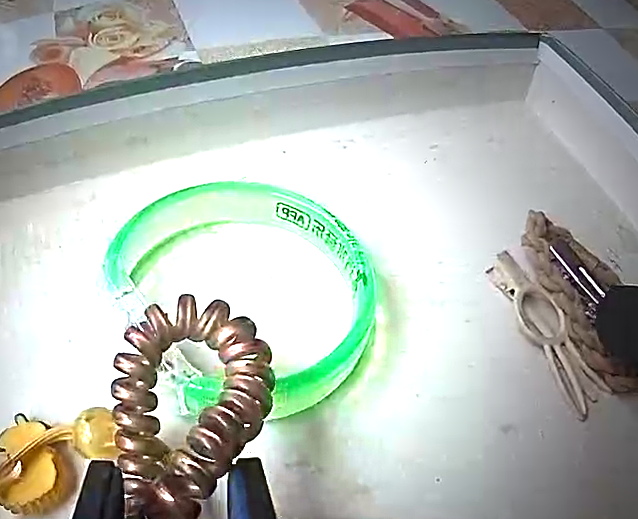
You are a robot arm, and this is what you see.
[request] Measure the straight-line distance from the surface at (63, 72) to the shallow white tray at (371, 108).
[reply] ~0.137 meters
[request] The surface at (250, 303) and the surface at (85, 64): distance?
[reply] ~0.156 meters
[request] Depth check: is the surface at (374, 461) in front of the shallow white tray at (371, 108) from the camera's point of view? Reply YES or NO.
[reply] YES
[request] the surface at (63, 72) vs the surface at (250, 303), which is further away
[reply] the surface at (63, 72)
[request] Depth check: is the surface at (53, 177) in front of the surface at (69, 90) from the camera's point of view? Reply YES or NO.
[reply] YES
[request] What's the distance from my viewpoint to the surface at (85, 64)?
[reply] ~0.258 meters
